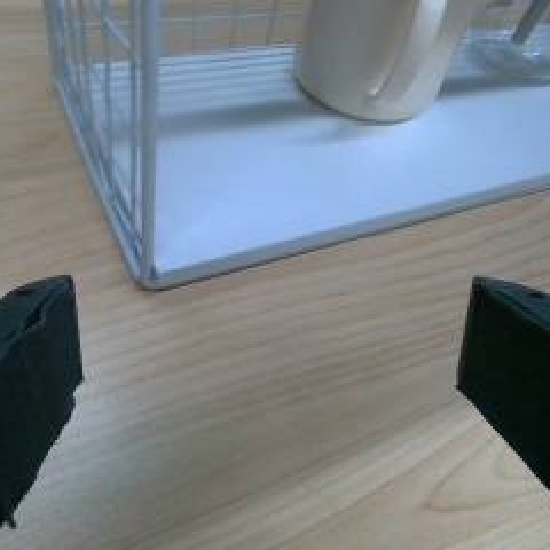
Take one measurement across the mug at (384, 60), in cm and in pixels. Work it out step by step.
Real size ≈ 7.9 cm
Endpoints: (294, 60), (450, 60)
Size in pixels = 450 - 294 = 156 px
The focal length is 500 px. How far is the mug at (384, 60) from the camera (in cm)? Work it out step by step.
Depth = focal length * real size / size in pixels = 500 * 7.9 / 156 = 25.3 cm
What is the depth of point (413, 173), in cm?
24.9
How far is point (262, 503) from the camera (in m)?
0.16
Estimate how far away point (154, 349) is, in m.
0.19
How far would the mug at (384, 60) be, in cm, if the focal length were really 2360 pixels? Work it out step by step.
Depth = focal length * real size / size in pixels = 2360 * 7.9 / 156 = 119.5 cm
